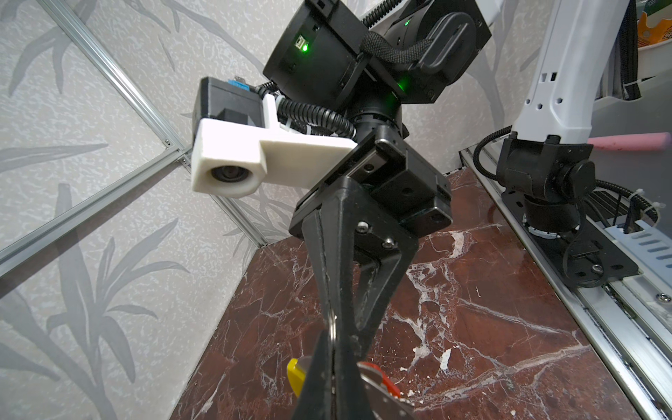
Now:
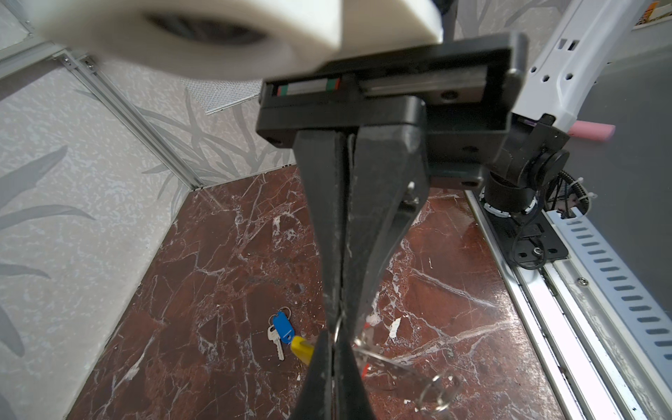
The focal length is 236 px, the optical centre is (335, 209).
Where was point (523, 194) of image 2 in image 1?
[565, 211]
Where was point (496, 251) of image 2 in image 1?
[550, 274]
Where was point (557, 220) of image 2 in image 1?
[619, 236]
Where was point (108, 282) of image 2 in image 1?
[194, 326]
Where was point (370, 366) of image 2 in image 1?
[422, 400]
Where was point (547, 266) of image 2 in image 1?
[615, 284]
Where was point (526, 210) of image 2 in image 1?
[576, 228]
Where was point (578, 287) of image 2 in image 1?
[659, 305]
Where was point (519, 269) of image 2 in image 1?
[580, 290]
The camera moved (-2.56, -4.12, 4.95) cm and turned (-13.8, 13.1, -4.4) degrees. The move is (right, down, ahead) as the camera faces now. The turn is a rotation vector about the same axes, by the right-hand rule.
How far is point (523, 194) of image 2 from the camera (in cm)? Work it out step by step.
Match in image 1: (565, 211)
Lens distortion: small
With the camera's turn undone = (565, 211) rotated by (13.8, -13.1, 4.4) degrees = (482, 171)
Parallax in x = 482 − 523 = -41 px
Pixels from centre = 482 − 335 = 147 px
Depth = (focal length × move right − pixels from centre × move ahead) ÷ parallax = (236 × (-2.56) − 147 × 4.95) ÷ (-41) = (-604.16 − 727.65) ÷ (-41) = -1331.81 ÷ (-41) = 32.5 cm
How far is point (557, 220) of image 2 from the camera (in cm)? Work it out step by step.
Match in image 1: (619, 236)
Lens distortion: small
With the camera's turn undone = (619, 236) rotated by (13.8, -13.1, 4.4) degrees = (513, 195)
Parallax in x = 513 − 557 = -44 px
Pixels from centre = 513 − 335 = 178 px
Depth = (focal length × move right − pixels from centre × move ahead) ÷ parallax = (236 × (-2.56) − 178 × 4.95) ÷ (-44) = (-604.16 − 881.1) ÷ (-44) = -1485.26 ÷ (-44) = 33.8 cm
